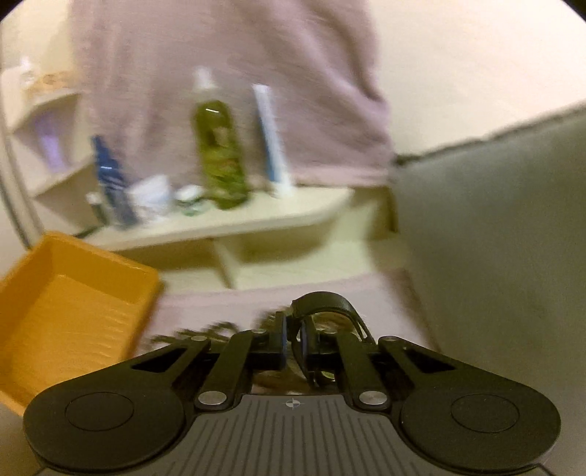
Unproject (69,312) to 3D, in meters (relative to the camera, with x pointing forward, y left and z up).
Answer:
(0.295, 0.319, -0.086)

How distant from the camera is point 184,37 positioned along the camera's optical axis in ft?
0.778

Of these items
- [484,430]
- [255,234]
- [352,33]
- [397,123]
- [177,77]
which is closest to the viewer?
[484,430]

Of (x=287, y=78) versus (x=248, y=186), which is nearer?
(x=287, y=78)

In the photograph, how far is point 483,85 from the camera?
261mm

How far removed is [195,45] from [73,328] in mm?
401

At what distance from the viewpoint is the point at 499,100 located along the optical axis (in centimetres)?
26.8

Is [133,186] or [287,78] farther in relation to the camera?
[133,186]

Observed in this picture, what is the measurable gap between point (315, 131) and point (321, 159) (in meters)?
0.036

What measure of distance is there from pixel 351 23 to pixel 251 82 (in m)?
0.138

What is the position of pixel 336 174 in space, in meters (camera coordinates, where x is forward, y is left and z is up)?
(0.323, -0.057, 0.097)

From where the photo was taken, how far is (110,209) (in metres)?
0.342

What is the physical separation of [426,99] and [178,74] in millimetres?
324

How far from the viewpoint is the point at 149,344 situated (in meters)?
0.282

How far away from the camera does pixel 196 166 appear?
13.46 inches

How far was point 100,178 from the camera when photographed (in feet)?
1.028

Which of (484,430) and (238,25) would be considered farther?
(238,25)

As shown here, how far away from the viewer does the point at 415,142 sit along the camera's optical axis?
322 mm

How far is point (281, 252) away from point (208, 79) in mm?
261

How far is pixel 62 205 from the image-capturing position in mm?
368

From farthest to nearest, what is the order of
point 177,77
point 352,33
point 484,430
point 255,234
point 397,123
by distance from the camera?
1. point 255,234
2. point 397,123
3. point 177,77
4. point 352,33
5. point 484,430

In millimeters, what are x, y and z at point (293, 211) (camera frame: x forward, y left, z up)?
(296, -4, 46)

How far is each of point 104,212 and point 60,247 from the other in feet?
0.311
